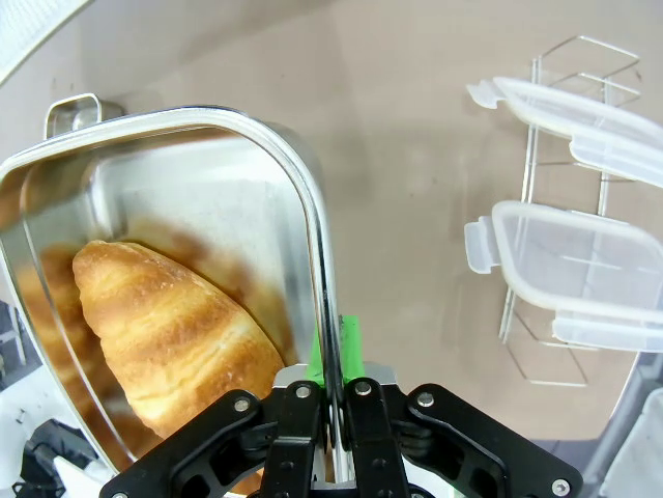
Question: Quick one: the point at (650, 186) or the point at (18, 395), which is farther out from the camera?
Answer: the point at (18, 395)

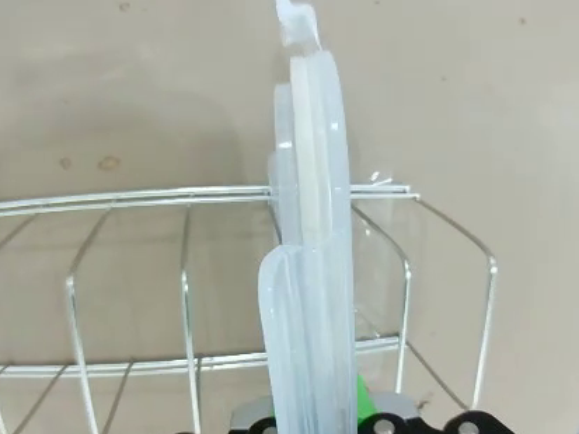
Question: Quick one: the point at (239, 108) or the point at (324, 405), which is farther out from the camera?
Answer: the point at (239, 108)

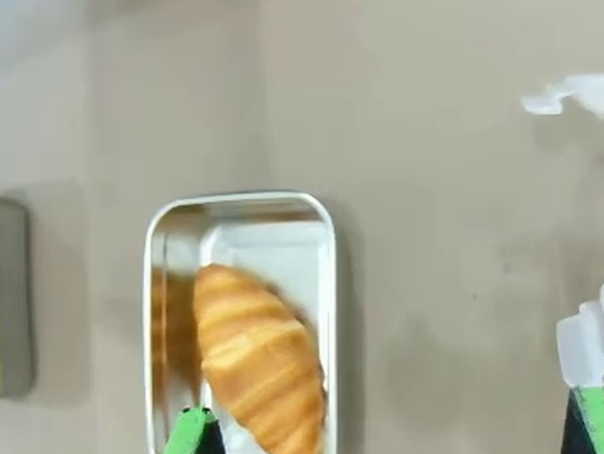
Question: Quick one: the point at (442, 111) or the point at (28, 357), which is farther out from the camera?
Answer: the point at (28, 357)

